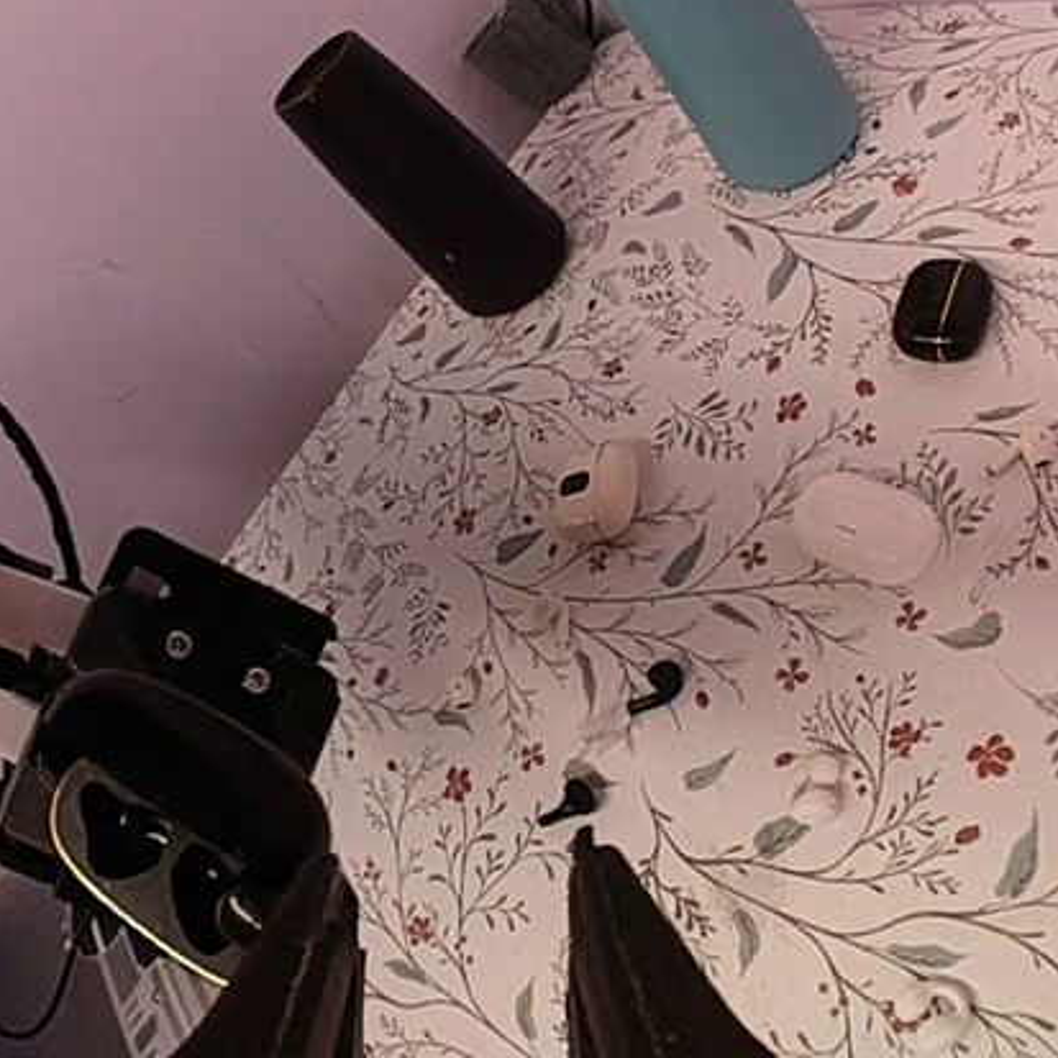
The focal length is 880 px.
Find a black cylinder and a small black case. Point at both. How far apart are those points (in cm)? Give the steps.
Black cylinder: pixel (413, 167), depth ≈ 53.1 cm
Small black case: pixel (944, 308), depth ≈ 34.2 cm
Difference across the image ≈ 26.6 cm
Depth difference = 53.1 − 34.2 = 18.9 cm
Total distance = √(difference across the image² + depth difference²) = √(26.6² + 18.9²) = 32.6 cm
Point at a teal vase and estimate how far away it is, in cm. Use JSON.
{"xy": [762, 90], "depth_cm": 42.9}
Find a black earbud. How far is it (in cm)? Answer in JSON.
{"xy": [664, 675], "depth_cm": 36.4}
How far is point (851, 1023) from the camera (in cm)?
23.5
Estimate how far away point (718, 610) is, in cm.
37.4
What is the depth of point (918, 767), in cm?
27.4
